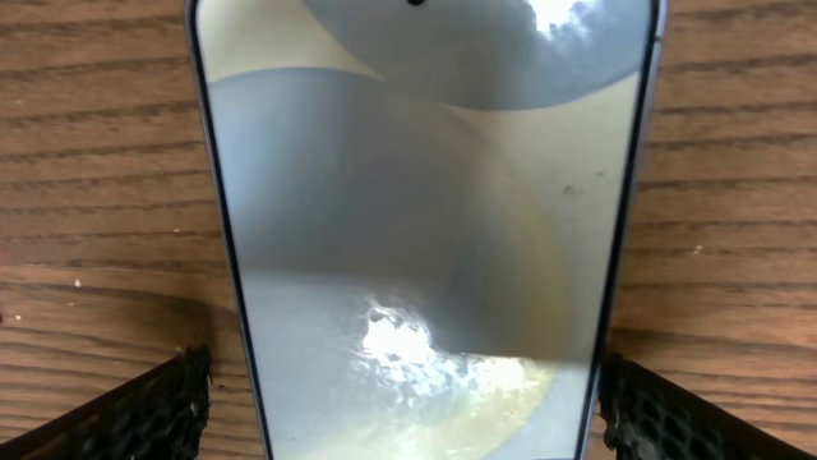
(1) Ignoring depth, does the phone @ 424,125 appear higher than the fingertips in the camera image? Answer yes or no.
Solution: yes
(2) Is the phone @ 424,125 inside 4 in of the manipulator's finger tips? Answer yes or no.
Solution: yes
